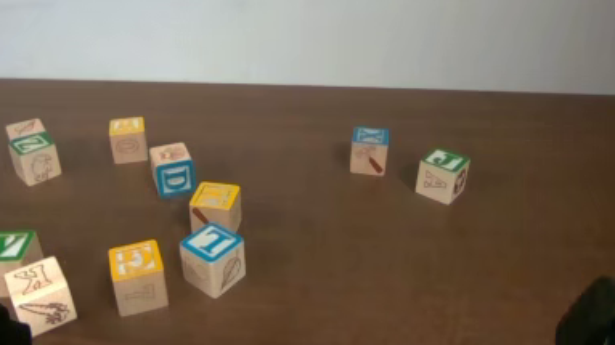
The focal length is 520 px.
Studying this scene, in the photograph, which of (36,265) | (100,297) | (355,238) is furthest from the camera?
(355,238)

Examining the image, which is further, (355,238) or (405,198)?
(405,198)

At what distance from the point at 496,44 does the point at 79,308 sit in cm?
52.1

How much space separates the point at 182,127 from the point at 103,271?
21.9 cm

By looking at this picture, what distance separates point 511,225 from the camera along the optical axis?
0.416m

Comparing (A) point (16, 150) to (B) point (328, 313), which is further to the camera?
(A) point (16, 150)

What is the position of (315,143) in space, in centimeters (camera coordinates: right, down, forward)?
(0.7, -2.9, 52.0)

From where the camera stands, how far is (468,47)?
0.616 meters

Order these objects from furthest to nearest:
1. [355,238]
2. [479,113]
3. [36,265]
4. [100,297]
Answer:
1. [479,113]
2. [355,238]
3. [100,297]
4. [36,265]

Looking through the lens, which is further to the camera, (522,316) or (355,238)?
(355,238)

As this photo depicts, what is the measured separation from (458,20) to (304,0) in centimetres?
17.7

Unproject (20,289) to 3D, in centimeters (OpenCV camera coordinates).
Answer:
(-16.8, 6.8, 29.4)

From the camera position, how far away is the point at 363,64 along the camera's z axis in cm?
62.8

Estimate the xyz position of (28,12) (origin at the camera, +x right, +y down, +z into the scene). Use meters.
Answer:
(-0.337, -0.193, 0.593)

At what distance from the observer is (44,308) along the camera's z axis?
0.297m

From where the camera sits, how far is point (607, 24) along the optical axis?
600 millimetres

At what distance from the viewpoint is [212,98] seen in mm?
605

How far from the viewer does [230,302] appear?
0.334 metres

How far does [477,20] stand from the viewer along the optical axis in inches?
23.55

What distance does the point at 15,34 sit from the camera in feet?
2.000

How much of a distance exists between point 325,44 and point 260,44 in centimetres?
7.6

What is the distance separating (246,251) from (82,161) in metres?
0.204

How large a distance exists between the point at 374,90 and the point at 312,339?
0.386m
